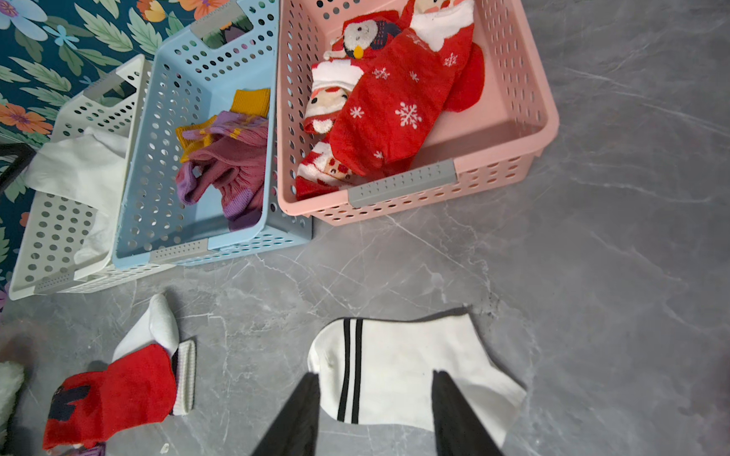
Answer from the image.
real distance the point at <290, 177> to the point at <374, 193>: 8.9 cm
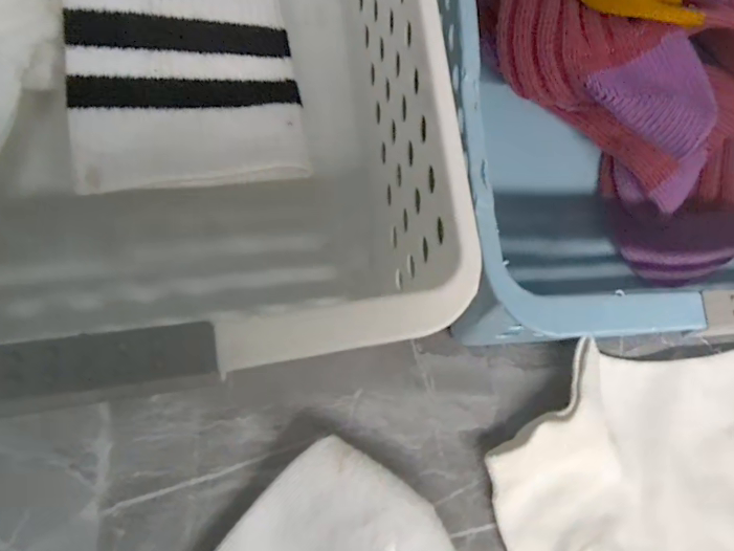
real distance the point at <183, 261> to the point at <587, 136>: 15.8 cm
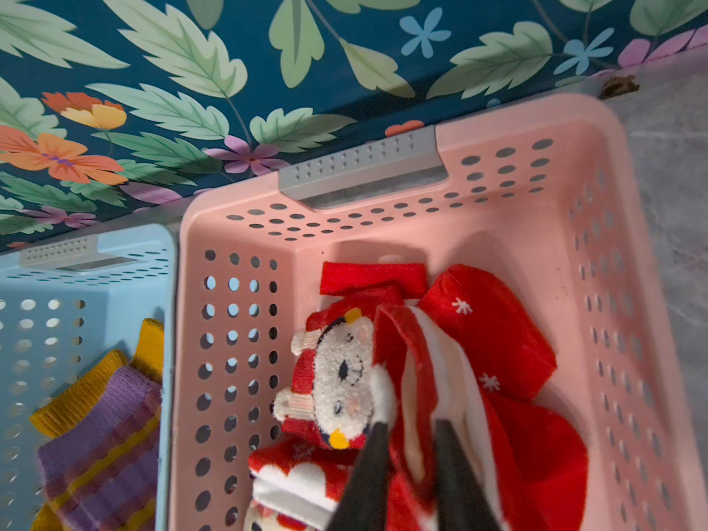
real distance the point at <677, 439> to the point at <541, 27>: 19.1 cm
